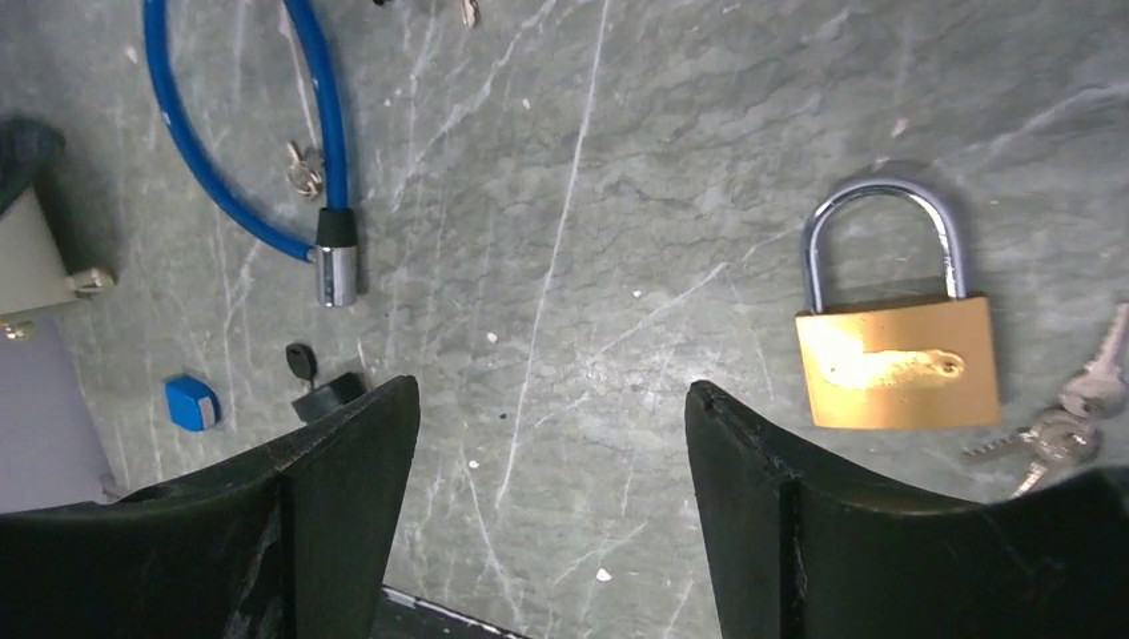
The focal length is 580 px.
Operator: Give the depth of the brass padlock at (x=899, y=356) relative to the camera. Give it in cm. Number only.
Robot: 22
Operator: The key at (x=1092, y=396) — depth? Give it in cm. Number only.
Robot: 21
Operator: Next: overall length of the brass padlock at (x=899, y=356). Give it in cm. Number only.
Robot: 10
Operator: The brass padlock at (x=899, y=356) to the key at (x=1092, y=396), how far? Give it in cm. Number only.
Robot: 7
